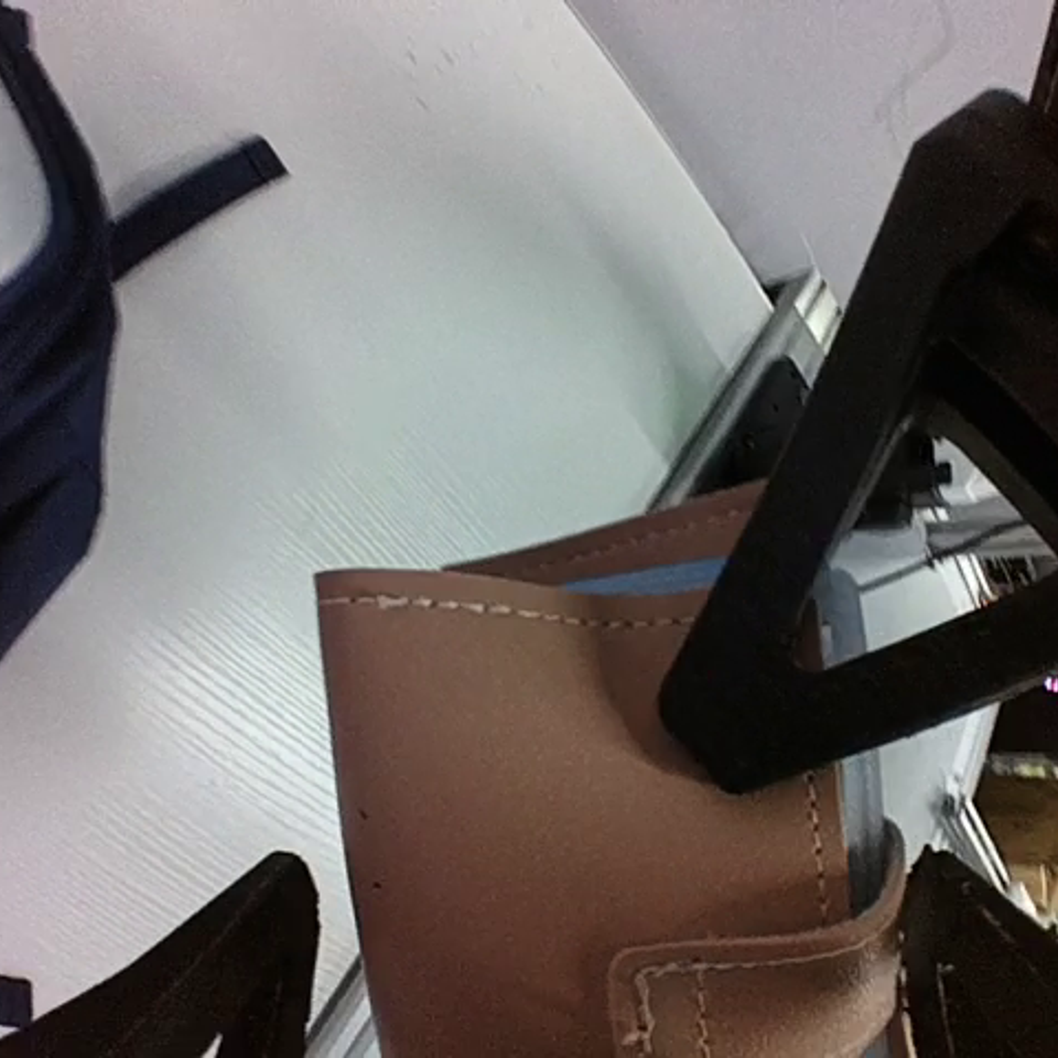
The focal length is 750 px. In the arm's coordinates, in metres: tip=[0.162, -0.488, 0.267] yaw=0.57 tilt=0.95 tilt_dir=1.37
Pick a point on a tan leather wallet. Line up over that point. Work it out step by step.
Tan leather wallet: at (565, 893)
Going straight down, the gripper lands at: (620, 894)
Offset right in the picture ≈ -0.021 m
Offset up in the picture ≈ 0.009 m
Picture right, in the arm's axes = (cos(yaw), sin(yaw)) = (cos(0.57), sin(0.57)) = (0.842, 0.540)
Picture up, in the arm's axes = (-sin(yaw), cos(yaw)) = (-0.540, 0.842)
Move = offset right · picture right + offset up · picture up = -0.021 · (0.842, 0.540) + 0.009 · (-0.540, 0.842) = (-0.023, -0.004) m
New position = tip + move = (0.162, -0.488) + (-0.023, -0.004) = (0.139, -0.492) m
Distance to move = √((-0.023)² + (-0.004)²) = 0.023 m
Already lined up (within 0.02 m)? 0.023 ≥ 0.02, so no
